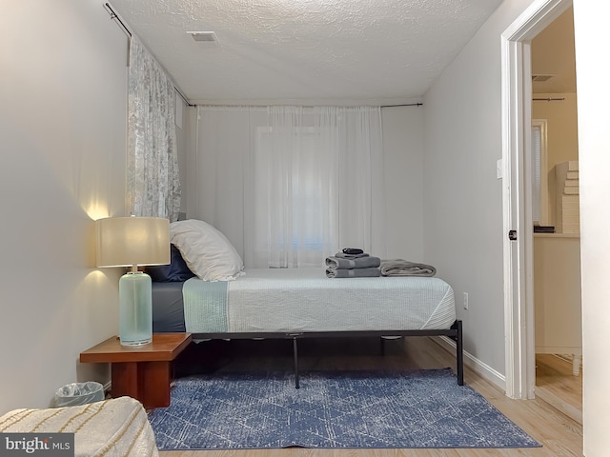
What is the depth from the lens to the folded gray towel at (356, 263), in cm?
318.4
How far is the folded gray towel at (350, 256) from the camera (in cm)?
333.6
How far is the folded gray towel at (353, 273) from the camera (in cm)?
314.1
